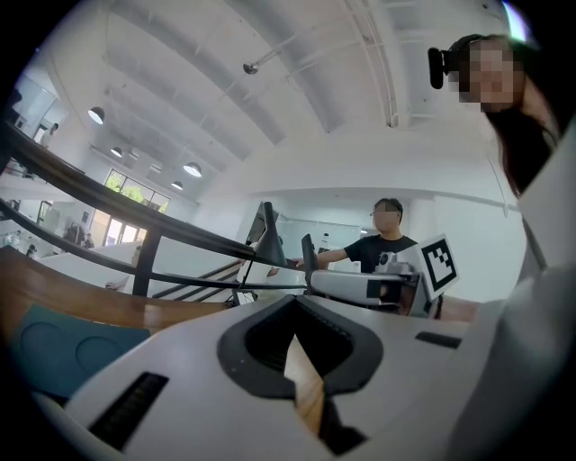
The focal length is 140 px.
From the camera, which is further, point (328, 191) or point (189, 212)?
point (189, 212)

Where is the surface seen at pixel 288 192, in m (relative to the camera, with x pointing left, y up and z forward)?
(0.040, 0.719, 2.497)

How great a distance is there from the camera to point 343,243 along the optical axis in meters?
3.369

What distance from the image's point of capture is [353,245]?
1019 millimetres

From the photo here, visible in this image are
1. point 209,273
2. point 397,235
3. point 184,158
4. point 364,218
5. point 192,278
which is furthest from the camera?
point 184,158

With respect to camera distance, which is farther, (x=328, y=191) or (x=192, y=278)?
(x=328, y=191)

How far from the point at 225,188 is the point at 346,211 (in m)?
3.712

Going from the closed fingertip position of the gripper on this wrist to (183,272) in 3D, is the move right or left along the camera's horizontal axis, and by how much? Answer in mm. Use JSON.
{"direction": "left", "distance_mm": 1576}

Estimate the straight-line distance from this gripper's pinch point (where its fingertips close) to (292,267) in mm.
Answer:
1030

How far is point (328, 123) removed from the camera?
227.0cm

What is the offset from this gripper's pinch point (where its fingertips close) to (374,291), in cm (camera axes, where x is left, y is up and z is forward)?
(-7.6, -0.7, 0.6)

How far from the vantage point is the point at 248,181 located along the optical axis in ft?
10.810

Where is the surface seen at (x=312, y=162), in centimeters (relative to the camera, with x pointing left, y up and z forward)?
(-40.1, 123.2, 229.6)

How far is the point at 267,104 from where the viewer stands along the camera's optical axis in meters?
2.261

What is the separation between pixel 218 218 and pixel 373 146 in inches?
167.73

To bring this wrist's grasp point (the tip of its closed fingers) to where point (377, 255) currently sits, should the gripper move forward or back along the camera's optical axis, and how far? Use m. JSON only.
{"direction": "forward", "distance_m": 0.713}

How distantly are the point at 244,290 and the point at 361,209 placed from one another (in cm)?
354.8

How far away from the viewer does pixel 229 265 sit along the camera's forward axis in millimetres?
2211

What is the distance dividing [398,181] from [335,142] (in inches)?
54.03

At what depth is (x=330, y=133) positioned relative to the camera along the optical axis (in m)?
2.334

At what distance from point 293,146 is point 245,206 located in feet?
6.173

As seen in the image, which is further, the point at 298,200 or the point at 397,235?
the point at 298,200

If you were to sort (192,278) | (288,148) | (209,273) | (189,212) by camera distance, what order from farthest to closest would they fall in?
(189,212)
(288,148)
(209,273)
(192,278)

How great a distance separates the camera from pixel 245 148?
3.535 metres

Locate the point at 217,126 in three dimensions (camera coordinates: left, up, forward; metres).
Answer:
(1.916, 2.724, 2.793)

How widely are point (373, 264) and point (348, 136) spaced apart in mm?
2346

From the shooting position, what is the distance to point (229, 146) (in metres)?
3.410
